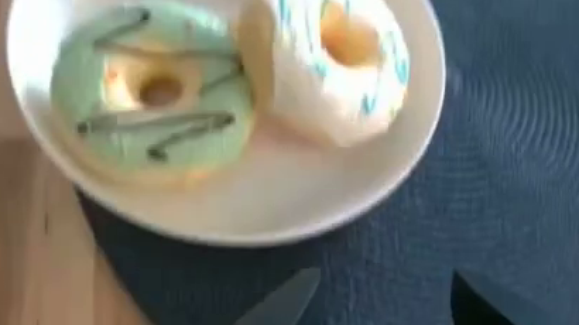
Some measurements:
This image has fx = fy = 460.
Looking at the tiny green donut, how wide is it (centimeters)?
Approximately 7 centimetres.

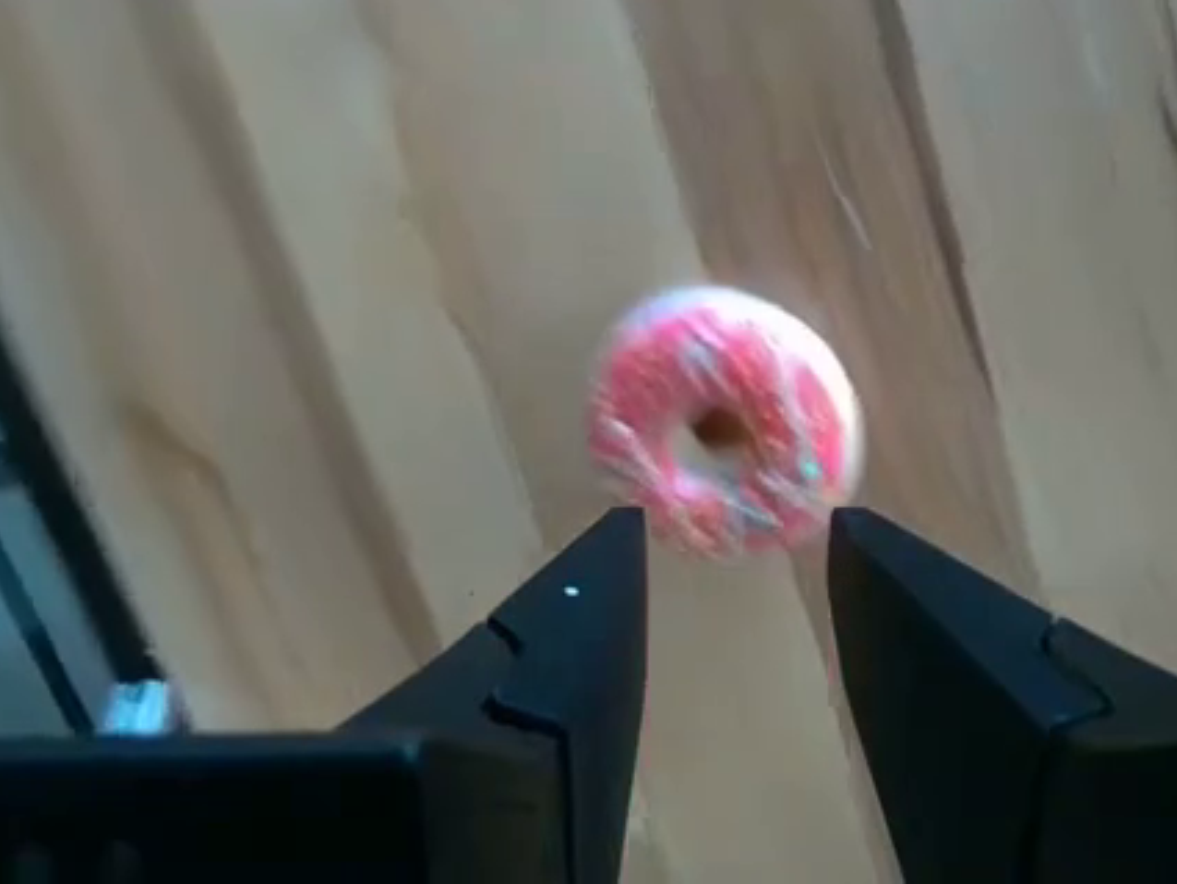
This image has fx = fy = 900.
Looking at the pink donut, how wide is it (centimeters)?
Approximately 5 centimetres.

